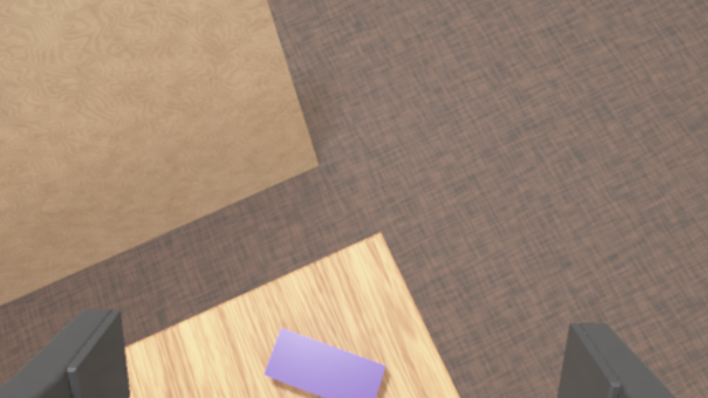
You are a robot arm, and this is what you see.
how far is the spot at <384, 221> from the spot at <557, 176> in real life ~33.9cm
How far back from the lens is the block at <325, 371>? ~35.8cm
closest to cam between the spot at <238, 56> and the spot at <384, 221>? the spot at <238, 56>
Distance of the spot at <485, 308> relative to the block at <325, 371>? ~72.1cm
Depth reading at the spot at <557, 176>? ~109.2cm
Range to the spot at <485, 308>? ~102.8cm
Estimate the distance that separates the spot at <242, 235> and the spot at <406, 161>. ~34.8cm
